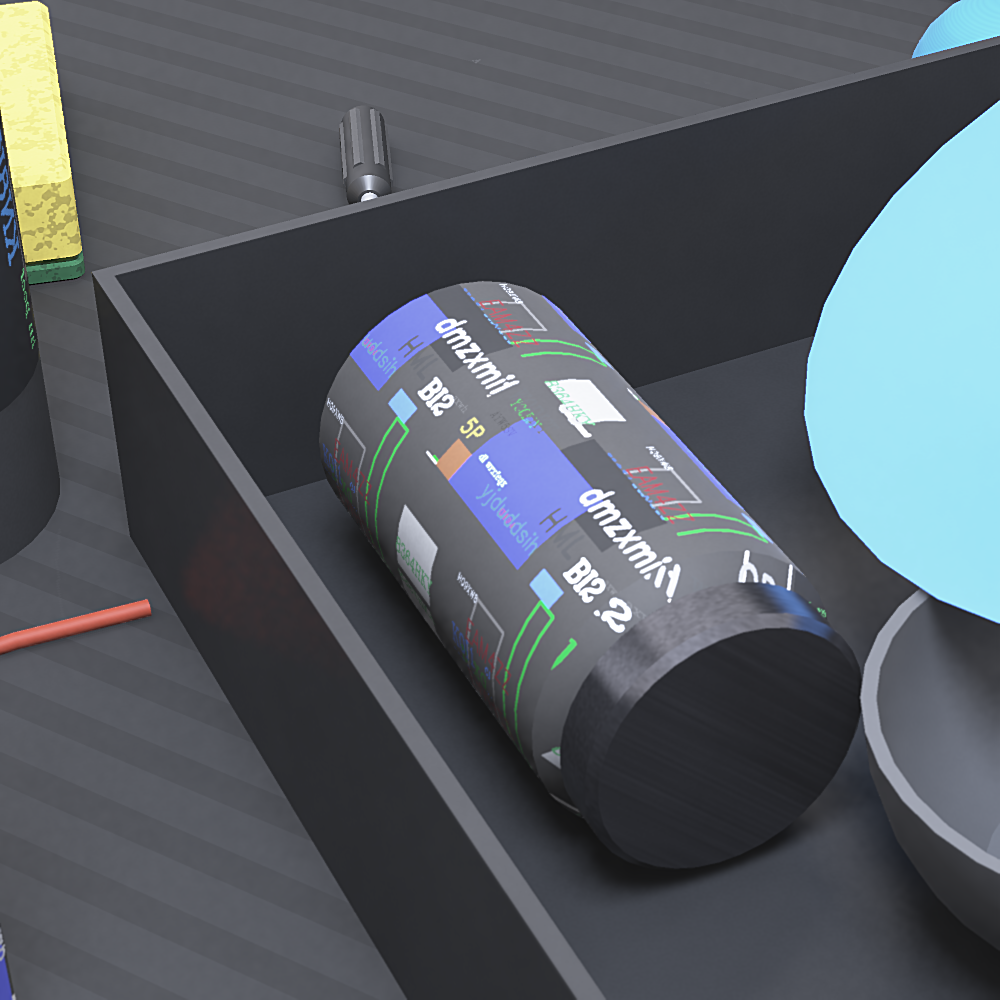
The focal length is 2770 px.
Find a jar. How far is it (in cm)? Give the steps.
Pixel: (590, 577)
Edge pixels: (468, 680), (703, 465)
Span in the image = √((703 − 468)² + (680 − 465)²) = 319 px
Real span ≈ 6.7 cm
Depth = focal length × real span ÷ span in the image = 2770 × 6.7 ÷ 319 = 58.2 cm
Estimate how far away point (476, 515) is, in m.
0.572
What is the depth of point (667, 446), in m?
0.581
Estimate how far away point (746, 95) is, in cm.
84.1
